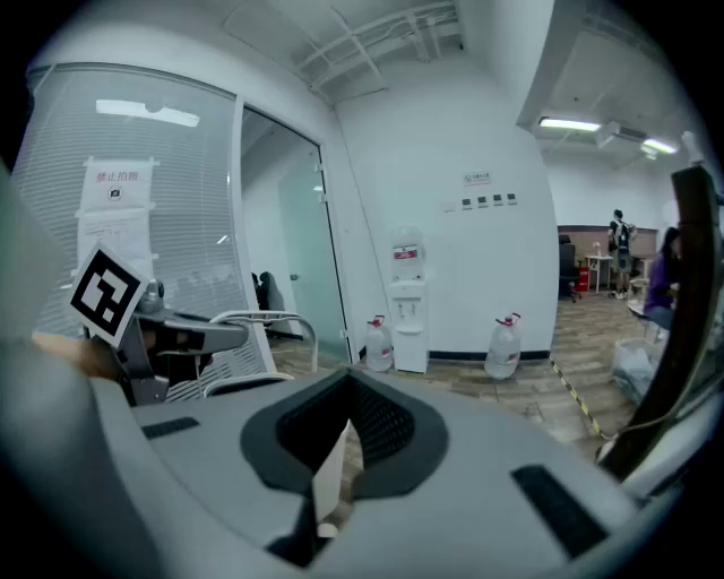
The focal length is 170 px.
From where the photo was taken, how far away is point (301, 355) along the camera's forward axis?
2049mm

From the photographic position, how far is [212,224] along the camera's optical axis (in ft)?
2.186

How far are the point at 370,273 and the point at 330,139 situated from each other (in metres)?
1.476

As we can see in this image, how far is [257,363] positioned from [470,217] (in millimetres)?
1880

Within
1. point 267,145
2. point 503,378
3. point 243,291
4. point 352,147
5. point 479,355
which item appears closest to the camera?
point 243,291

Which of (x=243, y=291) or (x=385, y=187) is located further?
(x=385, y=187)

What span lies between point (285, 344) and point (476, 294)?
2.523 m

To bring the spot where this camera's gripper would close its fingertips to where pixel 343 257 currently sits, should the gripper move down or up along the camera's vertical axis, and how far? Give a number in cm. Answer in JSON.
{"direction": "up", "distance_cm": 37.0}

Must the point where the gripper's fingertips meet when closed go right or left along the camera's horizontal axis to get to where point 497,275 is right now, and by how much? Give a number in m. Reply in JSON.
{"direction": "right", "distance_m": 1.191}

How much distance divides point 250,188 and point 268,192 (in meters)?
0.629

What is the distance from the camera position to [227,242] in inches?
29.15

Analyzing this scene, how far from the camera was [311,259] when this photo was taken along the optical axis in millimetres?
1783

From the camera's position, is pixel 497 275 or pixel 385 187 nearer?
pixel 497 275

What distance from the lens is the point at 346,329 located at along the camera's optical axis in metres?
1.691

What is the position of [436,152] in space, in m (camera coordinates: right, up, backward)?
(0.705, 1.211, -1.171)

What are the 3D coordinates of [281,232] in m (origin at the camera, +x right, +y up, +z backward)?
(-0.980, 0.764, -2.085)

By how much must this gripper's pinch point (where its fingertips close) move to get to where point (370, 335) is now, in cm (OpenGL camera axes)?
(14.5, -36.5, -143.6)

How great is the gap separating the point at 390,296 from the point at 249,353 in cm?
109.9

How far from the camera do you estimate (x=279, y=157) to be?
1784mm

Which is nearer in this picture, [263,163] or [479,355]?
[479,355]

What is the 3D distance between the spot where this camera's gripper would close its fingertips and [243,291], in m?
0.920

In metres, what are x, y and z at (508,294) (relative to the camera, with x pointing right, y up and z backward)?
(1.293, -0.037, -1.159)

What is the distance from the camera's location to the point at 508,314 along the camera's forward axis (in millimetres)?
1184

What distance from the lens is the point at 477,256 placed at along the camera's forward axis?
1234mm

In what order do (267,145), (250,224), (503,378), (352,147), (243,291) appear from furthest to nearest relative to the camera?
(250,224) → (267,145) → (352,147) → (503,378) → (243,291)

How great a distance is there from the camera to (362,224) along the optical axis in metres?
1.643

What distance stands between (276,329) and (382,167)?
2.817 metres
